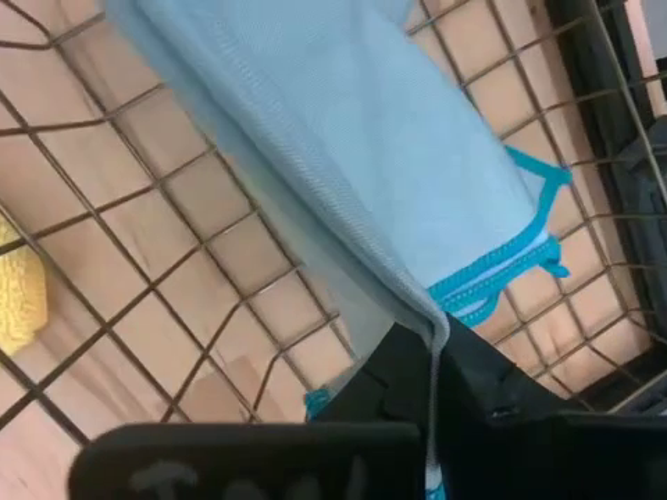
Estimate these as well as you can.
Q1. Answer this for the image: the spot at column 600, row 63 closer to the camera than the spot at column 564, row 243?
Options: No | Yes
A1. Yes

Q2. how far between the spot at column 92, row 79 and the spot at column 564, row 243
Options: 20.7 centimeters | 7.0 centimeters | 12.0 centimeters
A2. 20.7 centimeters

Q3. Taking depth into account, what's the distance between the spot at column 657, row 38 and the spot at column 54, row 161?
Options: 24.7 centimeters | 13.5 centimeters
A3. 24.7 centimeters

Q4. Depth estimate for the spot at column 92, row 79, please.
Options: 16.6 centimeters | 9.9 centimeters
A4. 16.6 centimeters

